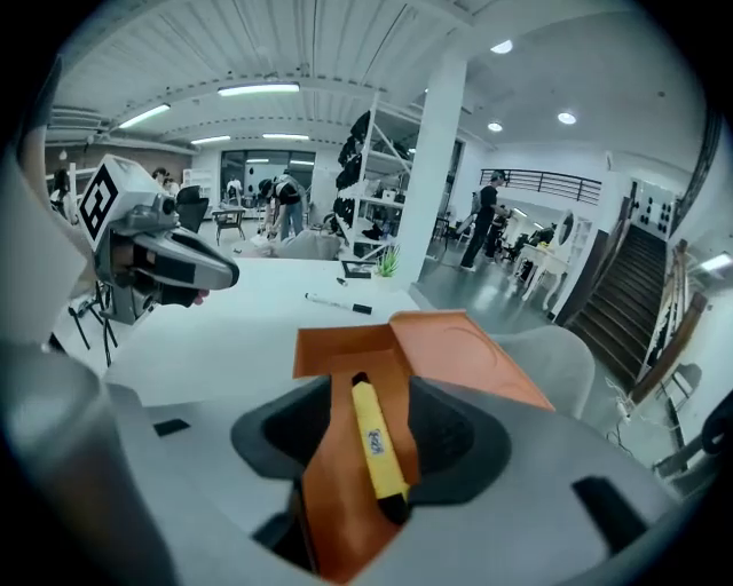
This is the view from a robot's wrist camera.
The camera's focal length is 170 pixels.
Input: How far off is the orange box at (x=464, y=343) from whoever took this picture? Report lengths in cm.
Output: 20.9 cm.
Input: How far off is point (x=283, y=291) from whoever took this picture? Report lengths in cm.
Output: 37.6 cm.
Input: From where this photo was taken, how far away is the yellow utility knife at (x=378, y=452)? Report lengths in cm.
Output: 12.7 cm.
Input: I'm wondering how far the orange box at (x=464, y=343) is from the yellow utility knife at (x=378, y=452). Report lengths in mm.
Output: 165 mm.
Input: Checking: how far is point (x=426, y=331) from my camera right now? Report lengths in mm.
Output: 223 mm.
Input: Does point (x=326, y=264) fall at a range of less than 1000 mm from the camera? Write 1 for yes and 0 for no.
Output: 1
